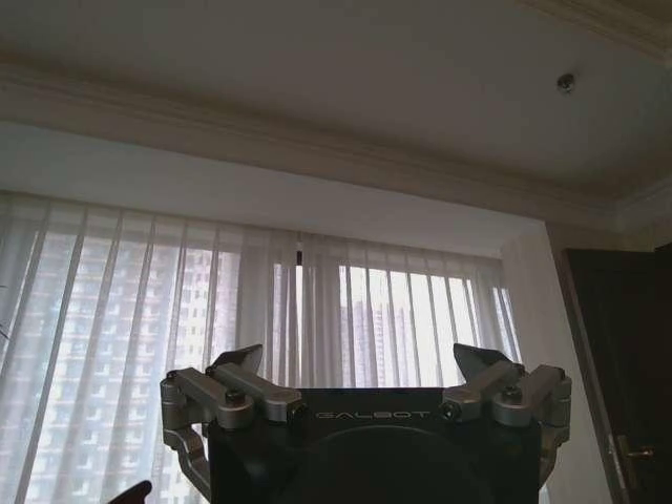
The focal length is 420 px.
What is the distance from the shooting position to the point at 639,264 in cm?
240.6

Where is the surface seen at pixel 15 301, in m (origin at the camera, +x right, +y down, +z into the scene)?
(-1.689, 0.240, 2.144)

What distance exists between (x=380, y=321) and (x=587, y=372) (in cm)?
126.7

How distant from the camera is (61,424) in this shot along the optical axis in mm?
2017

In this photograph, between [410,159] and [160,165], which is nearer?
[160,165]

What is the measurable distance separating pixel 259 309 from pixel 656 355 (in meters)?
2.24

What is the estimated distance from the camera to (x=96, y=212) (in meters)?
2.44

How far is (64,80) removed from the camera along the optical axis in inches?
67.60

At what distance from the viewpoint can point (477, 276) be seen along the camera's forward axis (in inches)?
133.12

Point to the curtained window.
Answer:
[315, 356]

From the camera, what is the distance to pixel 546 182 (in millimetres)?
2623

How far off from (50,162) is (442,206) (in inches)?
78.56

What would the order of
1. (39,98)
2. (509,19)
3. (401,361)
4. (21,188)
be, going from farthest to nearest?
(401,361), (21,188), (39,98), (509,19)

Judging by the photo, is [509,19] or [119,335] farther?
[119,335]

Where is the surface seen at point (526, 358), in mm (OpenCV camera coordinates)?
(1149, 626, 2516)

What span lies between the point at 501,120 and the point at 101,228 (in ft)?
7.53

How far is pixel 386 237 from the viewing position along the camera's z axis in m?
2.83

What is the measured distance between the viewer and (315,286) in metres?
2.83
